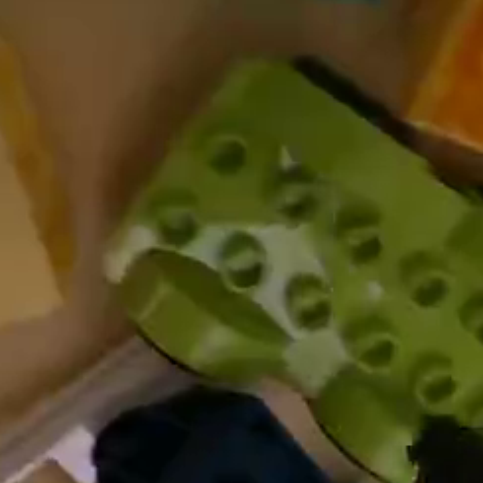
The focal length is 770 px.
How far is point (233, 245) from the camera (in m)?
0.142
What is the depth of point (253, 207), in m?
0.140
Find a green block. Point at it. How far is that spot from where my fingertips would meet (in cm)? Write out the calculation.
Where the fingertips would meet: at (133, 464), depth ~ 9.5 cm
Green block: at (294, 247), depth ~ 14.2 cm
Forward = object depth - fingertip depth = 14.2 - 9.5 = 4.7 cm
Right of the fingertips ~ 3.0 cm
Down from the fingertips ~ -2.3 cm
Straight-line distance = sqrt(forward**2 + right**2 + down**2) = sqrt(4.7**2 + 3.0**2 + (-2.3)**2) = 6.0 cm
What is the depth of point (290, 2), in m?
0.152
